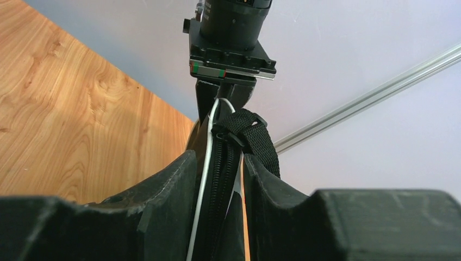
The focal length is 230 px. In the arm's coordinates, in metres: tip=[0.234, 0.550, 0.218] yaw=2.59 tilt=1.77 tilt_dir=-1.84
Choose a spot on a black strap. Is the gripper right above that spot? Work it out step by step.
Black strap: at (255, 136)
Spot straight below the gripper: (218, 157)
Gap right in the image ≈ 0.004 m
Gap up in the image ≈ 0.005 m
Image right, in the arm's axes = (cos(yaw), sin(yaw)) = (cos(2.59), sin(2.59)) = (-0.852, 0.524)
Image up, in the arm's axes = (-sin(yaw), cos(yaw)) = (-0.524, -0.852)
Move = gap right * image right + gap up * image up = 0.004 * (-0.852, 0.524) + 0.005 * (-0.524, -0.852) = (-0.006, -0.002) m
Goal = tip + move = (0.234, 0.550) + (-0.006, -0.002) = (0.228, 0.548) m
Distance to move = sqrt((-0.006)^2 + (-0.002)^2) = 0.006 m
Lined up (within 0.02 m)? 0.006 < 0.02, so yes
